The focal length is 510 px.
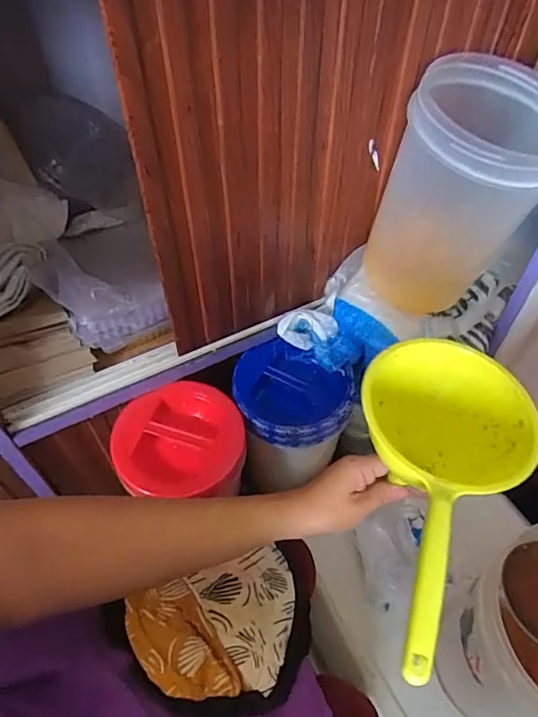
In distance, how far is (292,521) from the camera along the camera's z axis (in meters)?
0.427

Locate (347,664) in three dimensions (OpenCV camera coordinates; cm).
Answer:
(8.8, 34.3, 54.8)

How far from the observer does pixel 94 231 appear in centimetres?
74.6

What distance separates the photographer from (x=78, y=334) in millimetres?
607

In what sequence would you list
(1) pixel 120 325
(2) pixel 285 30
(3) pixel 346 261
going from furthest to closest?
(3) pixel 346 261 > (1) pixel 120 325 > (2) pixel 285 30

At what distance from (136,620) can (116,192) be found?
56.5 centimetres

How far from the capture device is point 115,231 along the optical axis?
0.754 metres

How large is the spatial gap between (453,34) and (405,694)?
0.700m

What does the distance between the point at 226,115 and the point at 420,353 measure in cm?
30.9

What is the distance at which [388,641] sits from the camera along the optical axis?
21.70 inches

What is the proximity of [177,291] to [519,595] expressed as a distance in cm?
45.6

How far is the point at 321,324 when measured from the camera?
0.708 metres

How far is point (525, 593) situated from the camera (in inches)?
16.99

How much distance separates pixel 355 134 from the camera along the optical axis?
57.6 cm

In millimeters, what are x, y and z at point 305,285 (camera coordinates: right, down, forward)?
(50, -98, 716)

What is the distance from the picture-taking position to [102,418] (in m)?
0.674

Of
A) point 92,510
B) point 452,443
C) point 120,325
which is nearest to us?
point 92,510

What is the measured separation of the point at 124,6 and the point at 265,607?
1.657 ft

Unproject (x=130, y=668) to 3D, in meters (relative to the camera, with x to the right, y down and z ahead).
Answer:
(-0.115, 0.256, 0.407)

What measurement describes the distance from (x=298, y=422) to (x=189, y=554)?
28.6 cm

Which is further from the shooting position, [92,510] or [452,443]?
[452,443]

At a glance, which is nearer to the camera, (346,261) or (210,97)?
(210,97)
